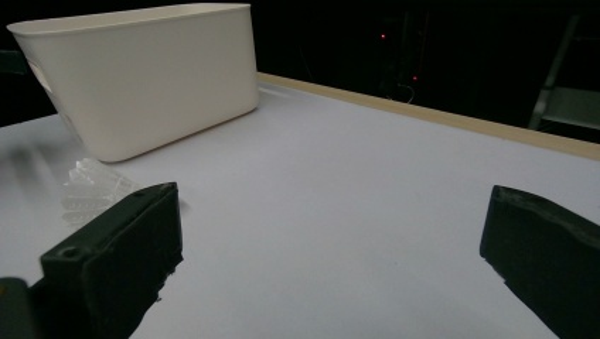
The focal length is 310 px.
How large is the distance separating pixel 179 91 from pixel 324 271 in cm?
28.6

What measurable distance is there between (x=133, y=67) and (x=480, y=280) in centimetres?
37.2

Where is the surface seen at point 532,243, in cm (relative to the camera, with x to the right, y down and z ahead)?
(5.1, 1.6, 6.7)

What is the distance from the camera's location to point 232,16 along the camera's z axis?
38.9cm

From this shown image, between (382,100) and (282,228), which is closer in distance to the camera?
(282,228)

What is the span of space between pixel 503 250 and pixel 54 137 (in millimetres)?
554

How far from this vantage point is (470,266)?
0.205 meters

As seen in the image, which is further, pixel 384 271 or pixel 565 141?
pixel 565 141

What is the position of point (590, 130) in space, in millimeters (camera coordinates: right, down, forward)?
(1187, -158, 1247)

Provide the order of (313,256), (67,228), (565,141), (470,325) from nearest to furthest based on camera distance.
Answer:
(470,325)
(313,256)
(67,228)
(565,141)

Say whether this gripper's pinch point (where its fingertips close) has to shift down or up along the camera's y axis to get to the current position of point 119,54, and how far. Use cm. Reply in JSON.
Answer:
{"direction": "up", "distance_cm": 12.6}

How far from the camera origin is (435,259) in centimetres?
21.2

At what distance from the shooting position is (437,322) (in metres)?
0.175

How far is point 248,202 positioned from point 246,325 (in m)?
0.119

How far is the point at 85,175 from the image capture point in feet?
0.811

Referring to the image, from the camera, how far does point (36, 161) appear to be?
0.386m

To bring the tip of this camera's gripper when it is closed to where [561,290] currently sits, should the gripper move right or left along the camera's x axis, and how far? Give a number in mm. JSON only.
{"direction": "right", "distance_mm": 44}

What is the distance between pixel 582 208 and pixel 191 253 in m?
0.307

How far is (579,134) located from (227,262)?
1.586 m

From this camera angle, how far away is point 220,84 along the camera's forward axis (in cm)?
41.3

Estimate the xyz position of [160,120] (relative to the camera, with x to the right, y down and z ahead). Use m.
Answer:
(-0.169, -0.059, 0.373)

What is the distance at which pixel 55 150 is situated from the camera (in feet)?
1.341

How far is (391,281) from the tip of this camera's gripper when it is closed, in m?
0.121

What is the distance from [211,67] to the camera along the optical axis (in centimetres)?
39.4

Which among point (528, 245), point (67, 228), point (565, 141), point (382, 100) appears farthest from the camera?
point (382, 100)

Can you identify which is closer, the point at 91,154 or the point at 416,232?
the point at 416,232

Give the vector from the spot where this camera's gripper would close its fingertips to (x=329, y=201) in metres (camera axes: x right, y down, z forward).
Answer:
(0.018, 0.022, 0.164)
